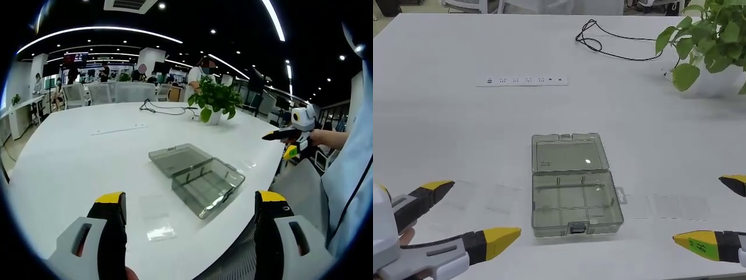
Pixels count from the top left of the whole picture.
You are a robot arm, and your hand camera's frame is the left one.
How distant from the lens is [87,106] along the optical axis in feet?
4.418

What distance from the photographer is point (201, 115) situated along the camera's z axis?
2.464 ft

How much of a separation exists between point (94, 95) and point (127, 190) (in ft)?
6.042

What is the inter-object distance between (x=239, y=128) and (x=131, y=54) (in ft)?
20.089

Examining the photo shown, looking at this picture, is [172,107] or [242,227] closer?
[242,227]

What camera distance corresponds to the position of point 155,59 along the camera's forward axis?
4.455m

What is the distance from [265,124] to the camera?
55.34 inches

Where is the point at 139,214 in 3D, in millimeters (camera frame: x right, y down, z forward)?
(-100, 148, 198)

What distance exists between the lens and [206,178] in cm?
33.8

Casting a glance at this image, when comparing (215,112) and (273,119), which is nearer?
(215,112)

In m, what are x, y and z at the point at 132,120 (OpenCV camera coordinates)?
(-0.319, -0.105, 0.631)

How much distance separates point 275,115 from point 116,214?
6050mm

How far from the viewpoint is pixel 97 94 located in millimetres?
1326

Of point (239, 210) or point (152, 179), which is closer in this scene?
point (239, 210)

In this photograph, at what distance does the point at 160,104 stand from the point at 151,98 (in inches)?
7.81

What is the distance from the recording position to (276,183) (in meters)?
0.338

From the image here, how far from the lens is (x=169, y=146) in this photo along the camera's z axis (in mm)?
459

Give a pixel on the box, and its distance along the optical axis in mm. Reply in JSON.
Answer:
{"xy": [198, 175], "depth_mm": 335}
